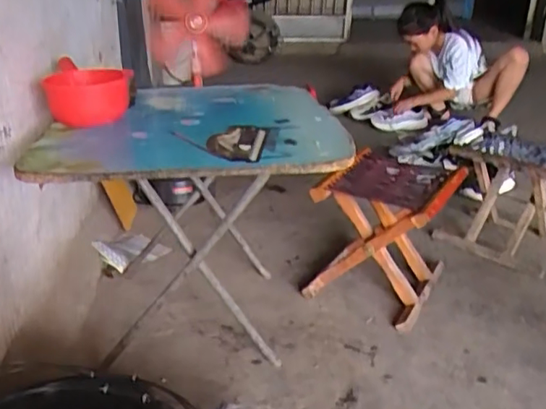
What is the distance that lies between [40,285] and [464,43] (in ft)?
7.29

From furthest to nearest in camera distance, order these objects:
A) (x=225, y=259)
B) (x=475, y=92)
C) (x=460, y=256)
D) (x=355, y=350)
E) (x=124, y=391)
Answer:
(x=475, y=92)
(x=460, y=256)
(x=225, y=259)
(x=355, y=350)
(x=124, y=391)

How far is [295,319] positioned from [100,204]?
0.69 m

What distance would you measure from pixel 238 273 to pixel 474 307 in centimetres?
57.7

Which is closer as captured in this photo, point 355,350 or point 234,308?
point 234,308

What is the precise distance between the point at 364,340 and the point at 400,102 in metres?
1.75

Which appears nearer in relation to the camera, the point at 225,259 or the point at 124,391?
the point at 124,391

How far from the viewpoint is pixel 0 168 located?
3.311 feet

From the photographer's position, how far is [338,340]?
1.28 m

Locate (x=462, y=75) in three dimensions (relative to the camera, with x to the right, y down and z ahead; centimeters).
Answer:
(87.6, -60.2, 274.4)

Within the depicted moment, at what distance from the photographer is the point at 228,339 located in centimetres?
124.8

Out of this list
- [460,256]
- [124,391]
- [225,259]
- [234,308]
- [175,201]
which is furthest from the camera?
[175,201]

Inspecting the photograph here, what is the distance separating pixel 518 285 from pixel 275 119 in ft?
2.59

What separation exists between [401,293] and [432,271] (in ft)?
0.70

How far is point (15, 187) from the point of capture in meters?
1.09

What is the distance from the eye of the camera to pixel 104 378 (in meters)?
0.79

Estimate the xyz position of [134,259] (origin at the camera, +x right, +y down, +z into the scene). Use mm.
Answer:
(-386, 155, 1554)

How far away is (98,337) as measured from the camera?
121.2 centimetres

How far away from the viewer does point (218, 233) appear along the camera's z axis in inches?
42.14

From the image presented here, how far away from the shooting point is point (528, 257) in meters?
1.59

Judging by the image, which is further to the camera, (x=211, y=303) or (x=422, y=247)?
(x=422, y=247)

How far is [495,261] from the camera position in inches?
63.17

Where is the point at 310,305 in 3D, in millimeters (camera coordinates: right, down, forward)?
(87, 239, 1361)
